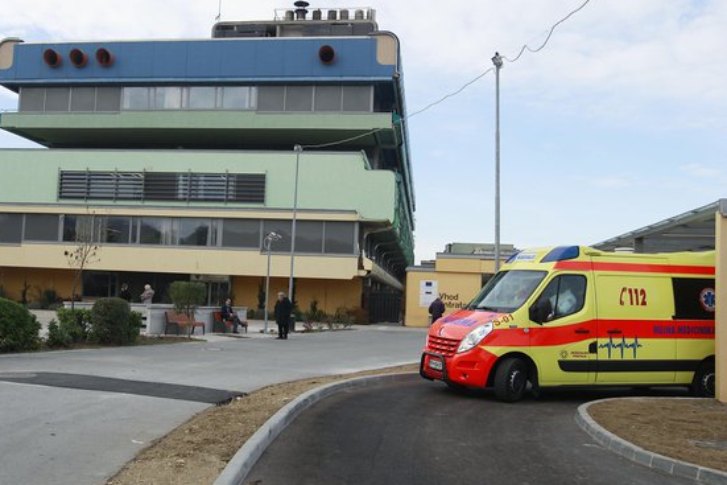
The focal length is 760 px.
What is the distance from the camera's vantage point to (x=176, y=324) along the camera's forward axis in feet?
79.0

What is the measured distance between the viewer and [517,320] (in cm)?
1224

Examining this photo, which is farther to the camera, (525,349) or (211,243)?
(211,243)

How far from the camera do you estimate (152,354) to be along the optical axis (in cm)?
1687

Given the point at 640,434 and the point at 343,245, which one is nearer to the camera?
the point at 640,434

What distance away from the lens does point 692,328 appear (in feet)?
43.8

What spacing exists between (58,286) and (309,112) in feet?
65.4

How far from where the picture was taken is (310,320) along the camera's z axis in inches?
1509

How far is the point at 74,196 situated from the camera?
4733cm

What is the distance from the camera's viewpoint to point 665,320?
43.2ft

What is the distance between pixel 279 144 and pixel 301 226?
11.4 meters

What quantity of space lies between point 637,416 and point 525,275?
11.1 feet

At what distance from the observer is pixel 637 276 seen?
1317 centimetres

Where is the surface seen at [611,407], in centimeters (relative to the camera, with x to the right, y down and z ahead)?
(356, 237, 1109)

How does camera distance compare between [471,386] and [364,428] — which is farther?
[471,386]

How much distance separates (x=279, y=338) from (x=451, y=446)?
1806 cm

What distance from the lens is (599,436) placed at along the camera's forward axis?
9.11 metres

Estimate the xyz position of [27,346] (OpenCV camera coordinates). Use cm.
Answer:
(-707, 219, 1573)

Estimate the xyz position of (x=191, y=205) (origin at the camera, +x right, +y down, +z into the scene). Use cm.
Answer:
(-1062, -229, 4654)

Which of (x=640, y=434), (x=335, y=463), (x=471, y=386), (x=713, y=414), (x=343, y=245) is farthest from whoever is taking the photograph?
(x=343, y=245)

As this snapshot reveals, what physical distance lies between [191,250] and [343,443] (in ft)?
126

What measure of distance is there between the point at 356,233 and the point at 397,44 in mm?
14984

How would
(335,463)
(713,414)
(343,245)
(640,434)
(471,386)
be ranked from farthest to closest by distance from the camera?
(343,245), (471,386), (713,414), (640,434), (335,463)
